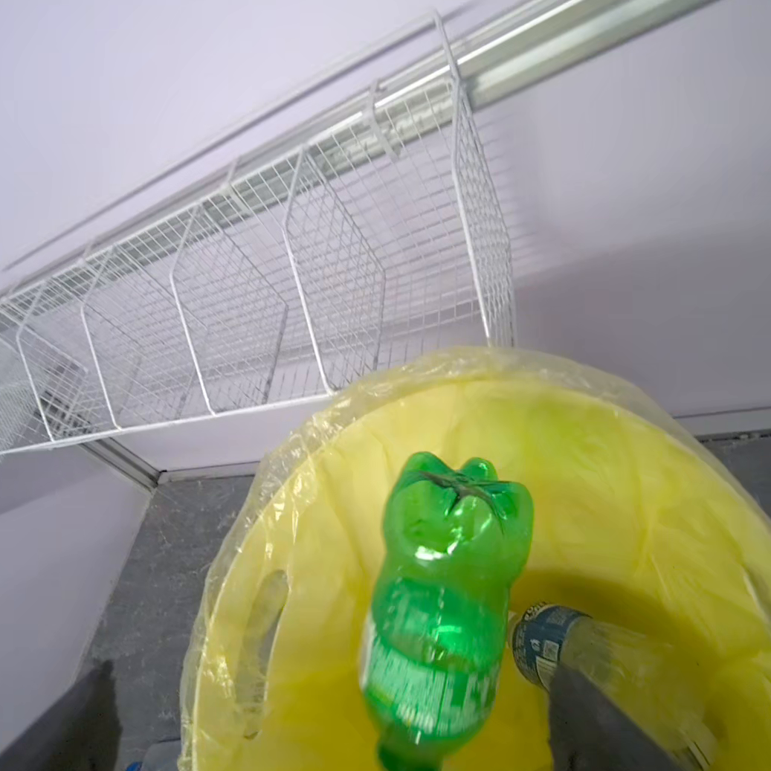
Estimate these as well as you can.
Someone faces the lens and wants the green bottle at column 439, row 623. Starting from the blue-labelled bottle at column 575, row 645, which way should they reach, their left or right?
Answer:
Right
Which side of the green bottle at column 439, row 623, left or right in the camera view, faces away from the blue-labelled bottle at column 575, row 645?
Answer:
Left
